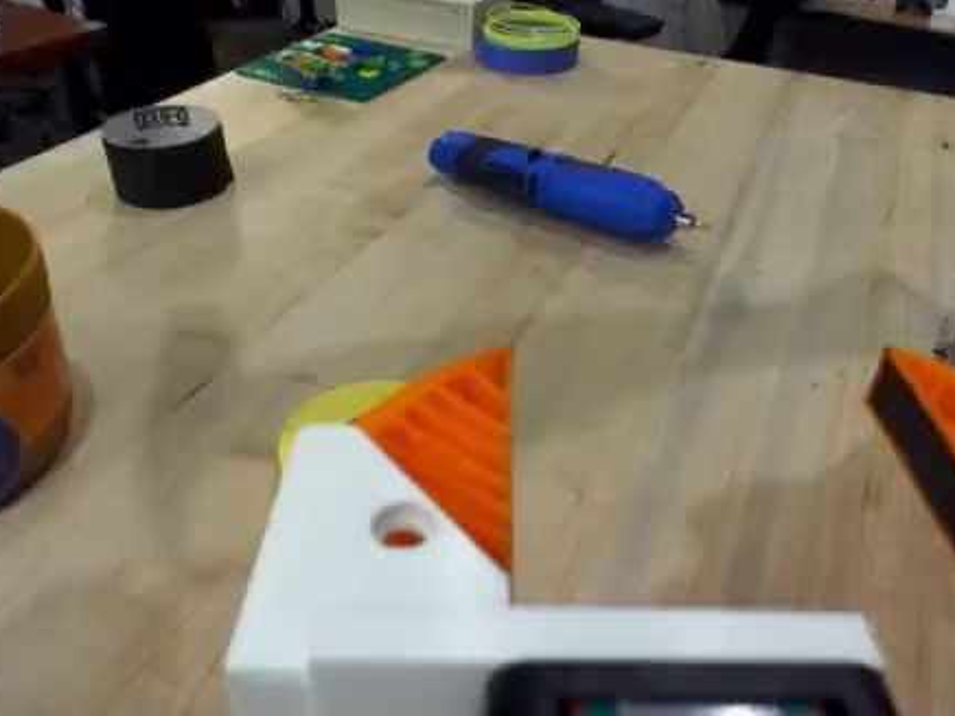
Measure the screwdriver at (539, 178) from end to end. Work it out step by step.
True size ≈ 21.1 cm
Opposite edges: (433, 147), (695, 225)
Size in pixels = √((695 − 433)² + (225 − 147)²) = 273 px
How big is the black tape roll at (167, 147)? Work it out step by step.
True size ≈ 8.3 cm
Opposite edges: (110, 170), (225, 141)
Size in pixels = √((225 − 110)² + (170 − 141)²) = 119 px
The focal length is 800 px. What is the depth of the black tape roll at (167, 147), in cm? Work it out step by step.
Depth = focal length × true size / size in pixels = 800 × 8.3 / 119 = 55.8 cm
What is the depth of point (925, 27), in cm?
161.8
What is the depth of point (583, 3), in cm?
153.8
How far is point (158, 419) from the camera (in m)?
0.409
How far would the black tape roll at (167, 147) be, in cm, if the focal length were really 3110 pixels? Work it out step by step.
Depth = focal length × true size / size in pixels = 3110 × 8.3 / 119 = 216.9 cm
